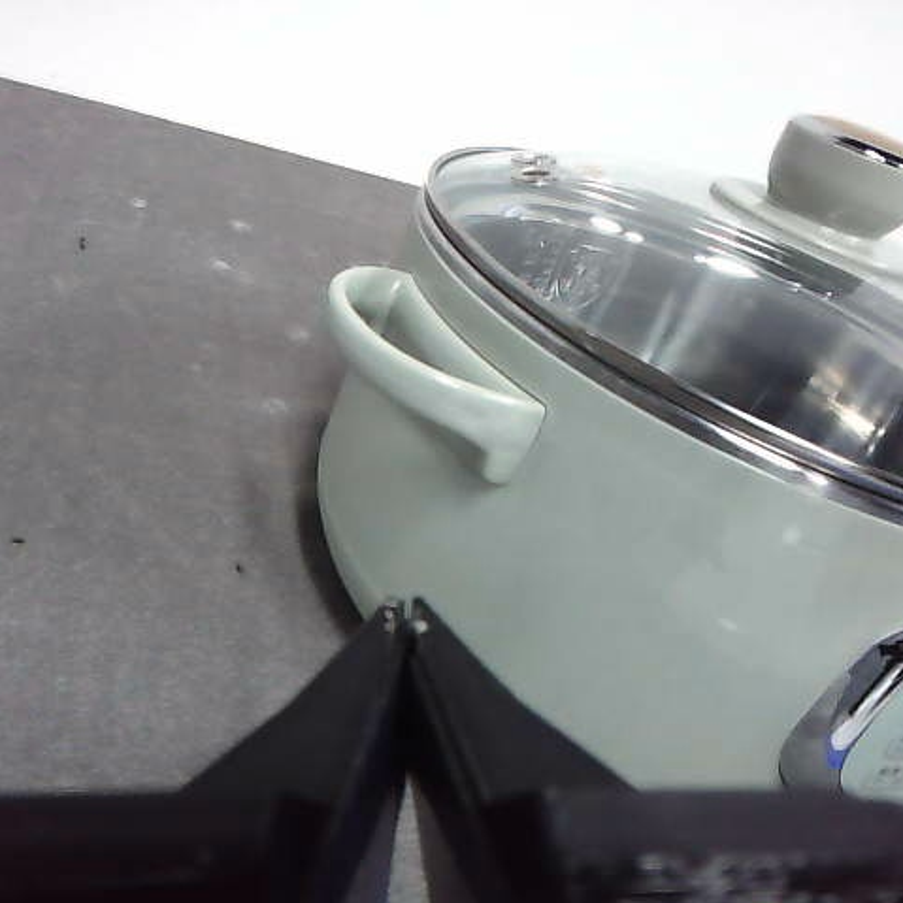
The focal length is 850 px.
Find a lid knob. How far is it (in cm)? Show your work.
Location: (839, 174)
Opposite edges: (829, 225), (868, 129)
Size in the image = √((868 − 829)² + (225 − 129)²) = 104 px
Physical size ≈ 3.1 cm
Depth = focal length × physical size ÷ size in the image = 850 × 3.1 ÷ 104 = 25.3 cm
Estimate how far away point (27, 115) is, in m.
0.609
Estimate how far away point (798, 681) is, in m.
0.212
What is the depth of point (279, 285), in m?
0.512
